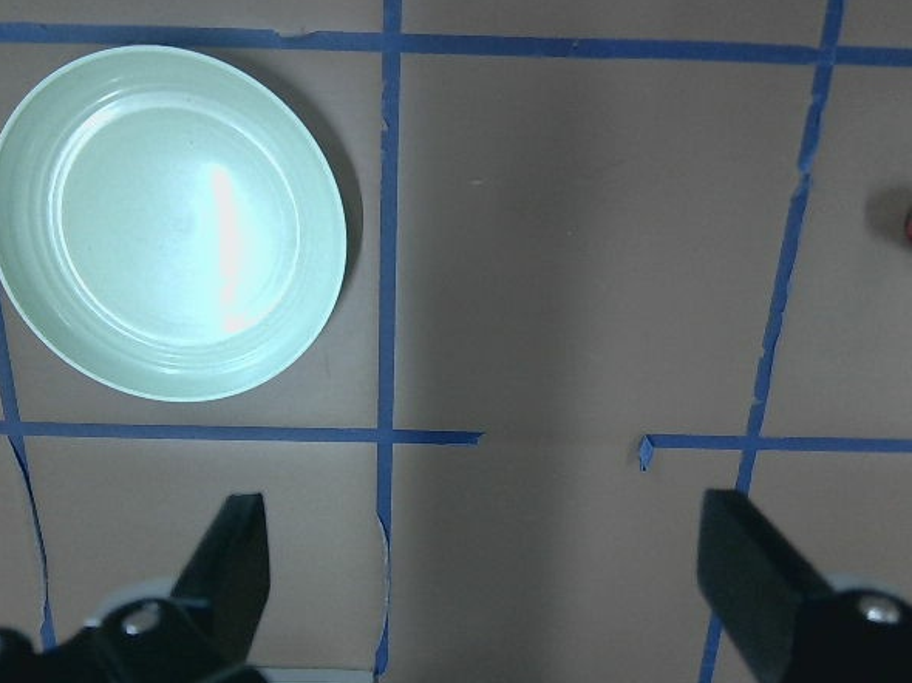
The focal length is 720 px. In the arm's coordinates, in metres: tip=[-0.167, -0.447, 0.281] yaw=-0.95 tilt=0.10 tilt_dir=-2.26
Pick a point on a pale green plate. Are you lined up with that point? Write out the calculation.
Pale green plate: at (164, 214)
Where the gripper would land: (446, 258)
Gap right in the picture ≈ -0.162 m
Gap up in the picture ≈ 0.030 m
Picture right, in the arm's axes = (cos(yaw), sin(yaw)) = (cos(-0.95), sin(-0.95)) = (0.582, -0.813)
Picture up, in the arm's axes = (-sin(yaw), cos(yaw)) = (0.813, 0.582)
Move = gap right * picture right + gap up * picture up = -0.162 * (0.582, -0.813) + 0.030 * (0.813, 0.582) = (-0.070, 0.149) m
Target = tip + move = (-0.167, -0.447) + (-0.070, 0.149) = (-0.237, -0.298) m
Distance to move = sqrt((-0.070)^2 + 0.149^2) = 0.165 m
Lined up (within 0.02 m)? 0.165 >= 0.02, so no
